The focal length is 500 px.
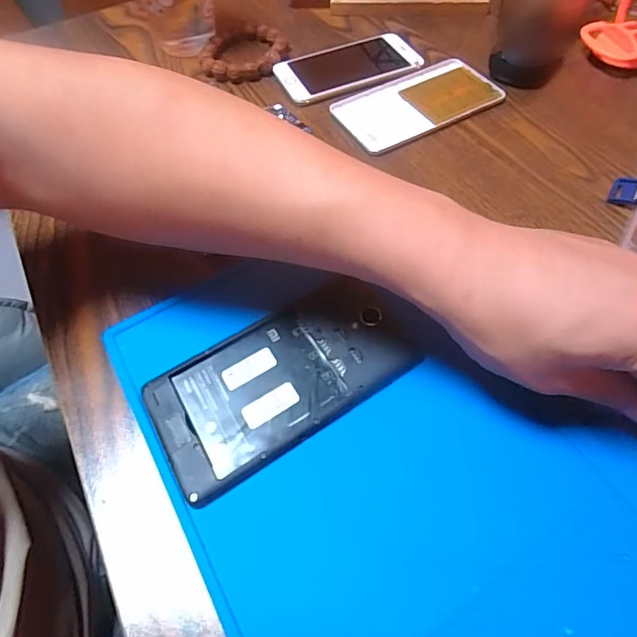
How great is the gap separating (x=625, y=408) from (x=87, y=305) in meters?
0.309

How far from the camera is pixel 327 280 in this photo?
32.1 cm

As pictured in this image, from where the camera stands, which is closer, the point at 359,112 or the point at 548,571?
the point at 548,571

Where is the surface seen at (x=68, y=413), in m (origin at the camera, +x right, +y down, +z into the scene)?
(-0.141, 0.051, 0.291)

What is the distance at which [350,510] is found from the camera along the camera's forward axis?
269 mm

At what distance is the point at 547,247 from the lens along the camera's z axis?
0.228m

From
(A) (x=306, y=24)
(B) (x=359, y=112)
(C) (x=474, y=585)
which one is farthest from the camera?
(A) (x=306, y=24)

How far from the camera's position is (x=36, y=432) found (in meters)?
0.493

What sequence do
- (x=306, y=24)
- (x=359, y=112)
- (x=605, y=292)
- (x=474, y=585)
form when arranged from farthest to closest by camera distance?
(x=306, y=24) → (x=359, y=112) → (x=474, y=585) → (x=605, y=292)

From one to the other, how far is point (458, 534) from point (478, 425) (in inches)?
2.10

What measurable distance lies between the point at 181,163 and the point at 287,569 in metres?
0.197

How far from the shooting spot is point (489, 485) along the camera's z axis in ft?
0.884

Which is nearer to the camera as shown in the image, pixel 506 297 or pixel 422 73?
pixel 506 297

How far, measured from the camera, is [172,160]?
220 mm

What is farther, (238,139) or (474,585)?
(474,585)

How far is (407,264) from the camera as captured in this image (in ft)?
0.732

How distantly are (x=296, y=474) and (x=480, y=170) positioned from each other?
261 millimetres

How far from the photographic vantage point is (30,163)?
0.754 feet

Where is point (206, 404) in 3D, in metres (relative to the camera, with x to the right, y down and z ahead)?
(-0.062, 0.045, 0.287)

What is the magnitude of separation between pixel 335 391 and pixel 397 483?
56mm

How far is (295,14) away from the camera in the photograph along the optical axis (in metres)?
0.512

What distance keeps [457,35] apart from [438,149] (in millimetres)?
197

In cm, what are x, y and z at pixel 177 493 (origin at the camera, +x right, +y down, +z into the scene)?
(-7.0, 8.4, 26.5)
